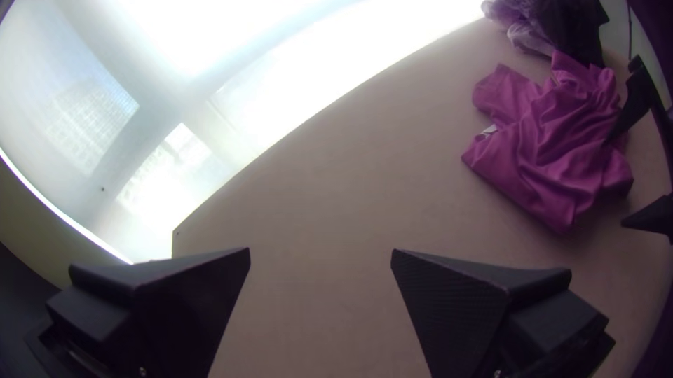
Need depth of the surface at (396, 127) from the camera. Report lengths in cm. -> 33.9
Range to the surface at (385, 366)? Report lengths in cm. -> 17.2
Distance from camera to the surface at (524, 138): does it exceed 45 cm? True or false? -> false
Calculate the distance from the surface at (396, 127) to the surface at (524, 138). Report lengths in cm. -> 18.9
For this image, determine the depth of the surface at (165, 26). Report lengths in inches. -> 13.6
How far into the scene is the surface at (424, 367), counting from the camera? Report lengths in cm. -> 15.5
